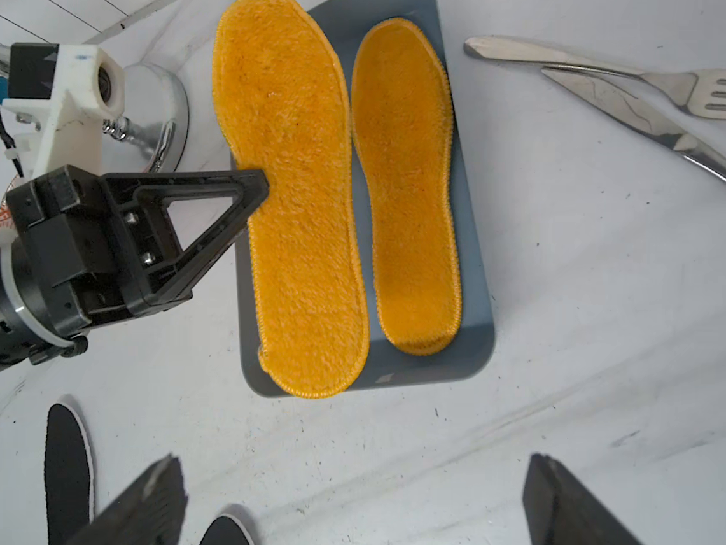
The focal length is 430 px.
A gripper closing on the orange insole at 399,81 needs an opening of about 5.9 centimeters.
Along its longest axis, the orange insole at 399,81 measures 23.8 centimeters.
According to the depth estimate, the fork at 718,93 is 23.9 centimeters from the camera.
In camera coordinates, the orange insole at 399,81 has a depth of 32.1 centimeters.
